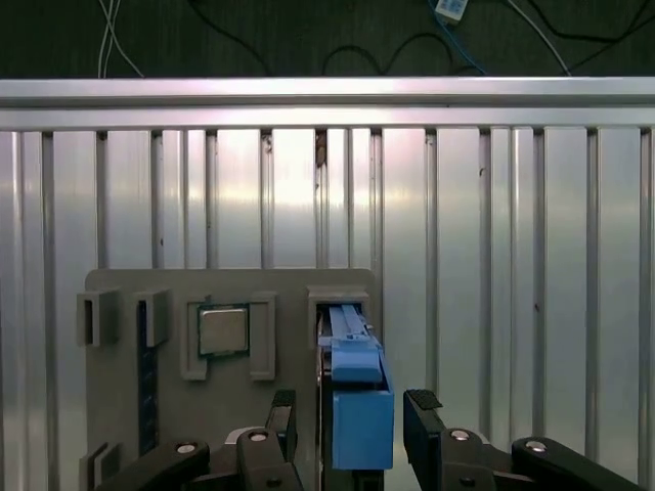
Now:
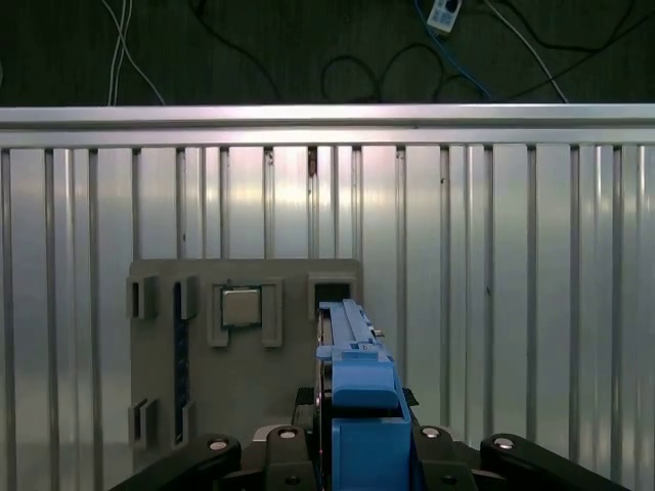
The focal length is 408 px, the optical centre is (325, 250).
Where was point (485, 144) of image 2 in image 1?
[535, 127]
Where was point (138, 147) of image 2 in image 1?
[104, 130]
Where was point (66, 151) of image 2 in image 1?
[13, 135]
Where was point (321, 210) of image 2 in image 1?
[332, 209]
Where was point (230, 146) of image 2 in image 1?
[219, 129]
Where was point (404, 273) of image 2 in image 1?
[435, 287]
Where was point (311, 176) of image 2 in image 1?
[319, 166]
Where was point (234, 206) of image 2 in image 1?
[224, 203]
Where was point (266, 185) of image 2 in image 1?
[263, 178]
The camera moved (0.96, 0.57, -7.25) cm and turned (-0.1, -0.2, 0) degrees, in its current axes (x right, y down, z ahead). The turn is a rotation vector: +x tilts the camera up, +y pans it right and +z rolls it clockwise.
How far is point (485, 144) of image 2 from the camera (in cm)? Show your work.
Same point in image 1: (535, 127)
Lens distortion: small
With the camera's turn undone = (535, 127) rotated by (0.1, 0.2, 0) degrees = (537, 126)
Disparity in x = 537 - 485 = 52 px
Pixels from centre = 537 - 325 = 212 px
Depth = (focal length * move right - pixels from centre * move ahead) / disparity = (408 * 0.96 - 212 * (-7.25)) / 52 = (391.68 - (-1537)) / 52 = 1928.68 / 52 = 37.1 cm
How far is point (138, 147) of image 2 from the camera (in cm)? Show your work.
Same point in image 1: (104, 130)
Lens distortion: small
With the camera's turn undone = (104, 130) rotated by (0.1, 0.2, 0) degrees = (106, 129)
Disparity in x = 106 - 138 = -32 px
Pixels from centre = 106 - 325 = -219 px
Depth = (focal length * move right - pixels from centre * move ahead) / disparity = (408 * 0.96 - (-219) * (-7.25)) / (-32) = (391.68 - 1587.75) / (-32) = -1196.07 / (-32) = 37.4 cm
